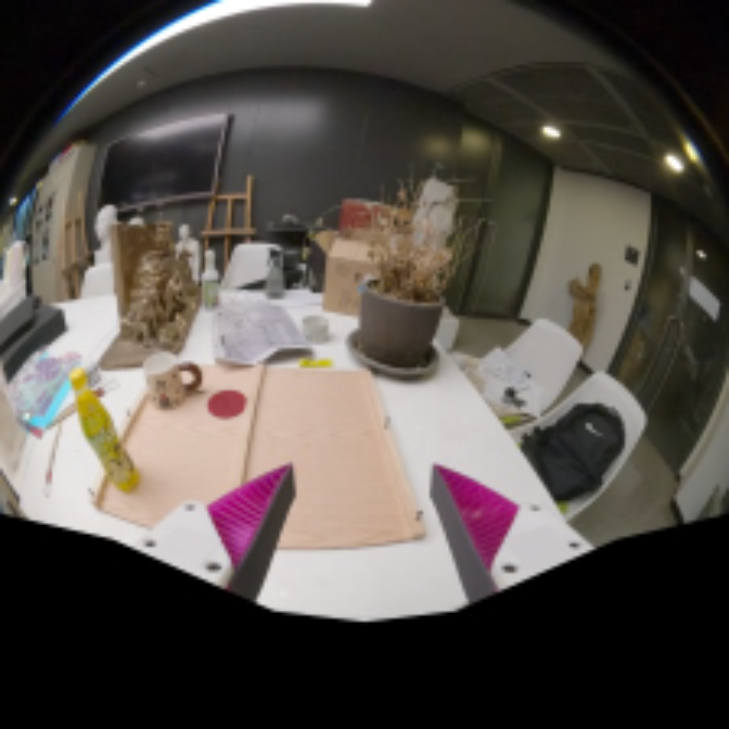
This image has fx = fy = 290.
> Is a black bag in the frame?
Yes.
> is there a white table here
Yes.
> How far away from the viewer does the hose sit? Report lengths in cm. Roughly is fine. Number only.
Can't see any hose.
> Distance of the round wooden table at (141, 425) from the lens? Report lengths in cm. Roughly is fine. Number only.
Round wooden table not visible.
> Please estimate how far the red round coaster at (226, 405) lies from point (554, 310). Report lengths in cm. Roughly is fine. Number only.
411
